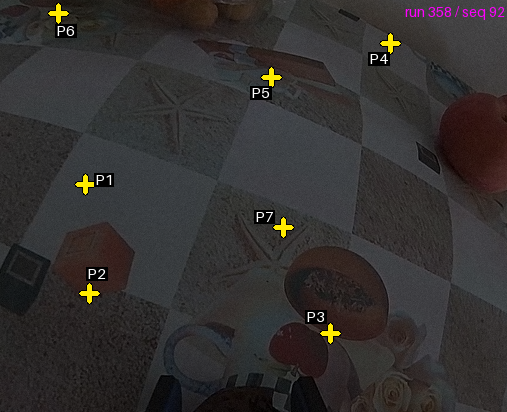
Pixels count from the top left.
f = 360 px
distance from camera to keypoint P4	31 cm
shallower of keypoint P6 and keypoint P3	Keypoint P3
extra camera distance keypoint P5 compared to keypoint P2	9 cm
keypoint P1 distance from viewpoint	14 cm
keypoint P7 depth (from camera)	16 cm
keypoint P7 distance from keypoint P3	5 cm
